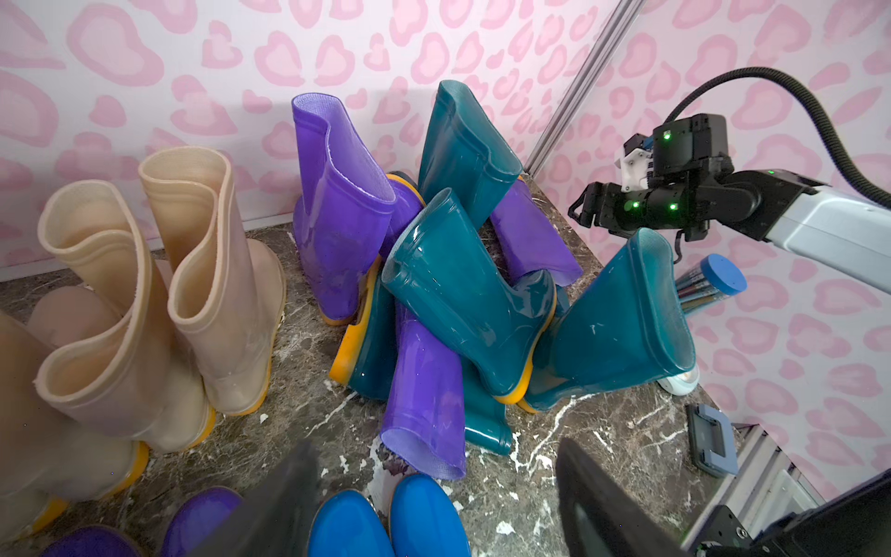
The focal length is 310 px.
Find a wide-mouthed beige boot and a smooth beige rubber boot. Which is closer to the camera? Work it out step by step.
Wide-mouthed beige boot: pixel (72, 455), depth: about 24.4 cm
Smooth beige rubber boot: pixel (227, 283), depth: about 20.8 cm
Depths: 20.8 < 24.4
Closer to the camera: smooth beige rubber boot
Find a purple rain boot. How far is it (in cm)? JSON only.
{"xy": [533, 246], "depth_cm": 60.5}
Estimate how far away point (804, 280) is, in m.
0.520
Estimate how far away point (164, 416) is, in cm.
27.0
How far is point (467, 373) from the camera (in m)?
0.464
